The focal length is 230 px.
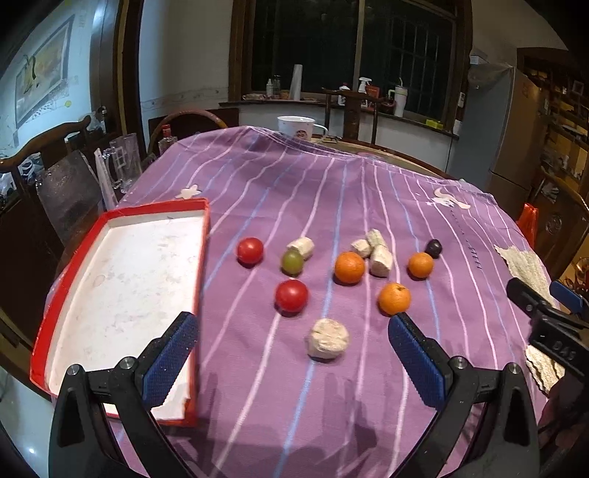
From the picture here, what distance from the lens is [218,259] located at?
26.2cm

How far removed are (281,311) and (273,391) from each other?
0.080 meters

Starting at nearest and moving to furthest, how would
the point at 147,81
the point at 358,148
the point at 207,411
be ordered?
1. the point at 207,411
2. the point at 358,148
3. the point at 147,81

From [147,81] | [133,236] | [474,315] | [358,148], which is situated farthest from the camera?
[147,81]

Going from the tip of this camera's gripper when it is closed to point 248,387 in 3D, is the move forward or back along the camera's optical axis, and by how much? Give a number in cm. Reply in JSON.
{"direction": "forward", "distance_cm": 2.4}

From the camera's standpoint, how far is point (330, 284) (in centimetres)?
24.3

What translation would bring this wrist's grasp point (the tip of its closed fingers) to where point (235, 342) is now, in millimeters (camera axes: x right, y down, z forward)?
(-52, 50, 54)

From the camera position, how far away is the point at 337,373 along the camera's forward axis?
0.549ft

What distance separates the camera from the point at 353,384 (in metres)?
0.159

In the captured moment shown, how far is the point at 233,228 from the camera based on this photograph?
312 millimetres

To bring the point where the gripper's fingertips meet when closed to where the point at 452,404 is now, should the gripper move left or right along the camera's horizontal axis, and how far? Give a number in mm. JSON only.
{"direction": "right", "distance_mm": 48}

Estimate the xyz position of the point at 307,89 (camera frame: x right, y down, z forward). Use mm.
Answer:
(103, -1179, 1379)

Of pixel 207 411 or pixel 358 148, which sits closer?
pixel 207 411

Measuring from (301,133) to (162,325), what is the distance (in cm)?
54.4

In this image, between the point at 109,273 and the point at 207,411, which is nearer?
the point at 207,411

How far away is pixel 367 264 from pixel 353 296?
0.195ft

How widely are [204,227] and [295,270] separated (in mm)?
123

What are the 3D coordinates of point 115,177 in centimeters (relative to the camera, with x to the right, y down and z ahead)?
(-47.2, -18.7, 43.9)

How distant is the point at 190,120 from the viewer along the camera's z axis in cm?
140.8

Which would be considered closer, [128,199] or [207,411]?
[207,411]

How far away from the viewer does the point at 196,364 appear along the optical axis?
0.524 feet

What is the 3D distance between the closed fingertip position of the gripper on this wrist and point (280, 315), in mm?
87

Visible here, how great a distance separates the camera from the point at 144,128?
142.1 centimetres

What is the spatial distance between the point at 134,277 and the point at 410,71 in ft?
6.914

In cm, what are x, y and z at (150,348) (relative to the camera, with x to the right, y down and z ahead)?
(-5.7, 4.0, 7.0)

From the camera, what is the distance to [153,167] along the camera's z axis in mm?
432

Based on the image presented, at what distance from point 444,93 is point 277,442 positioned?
228.7cm
